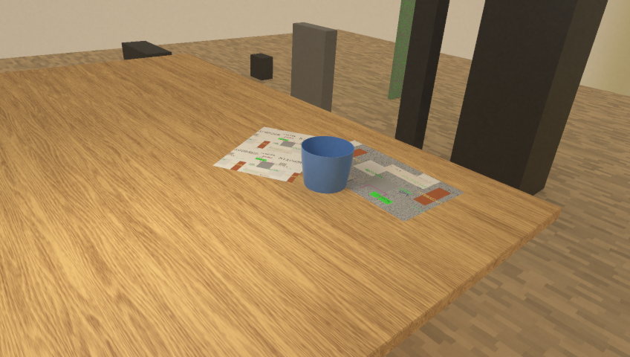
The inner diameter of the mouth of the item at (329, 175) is 118 mm.
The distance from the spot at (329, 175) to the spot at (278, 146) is 290 mm.
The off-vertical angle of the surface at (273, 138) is 90 deg.
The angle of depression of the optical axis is 28 deg.
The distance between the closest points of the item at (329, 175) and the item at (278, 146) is 21 mm.
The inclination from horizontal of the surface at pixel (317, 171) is 84 deg.
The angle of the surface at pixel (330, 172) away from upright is 6 deg.
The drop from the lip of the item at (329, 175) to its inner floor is 91 mm.
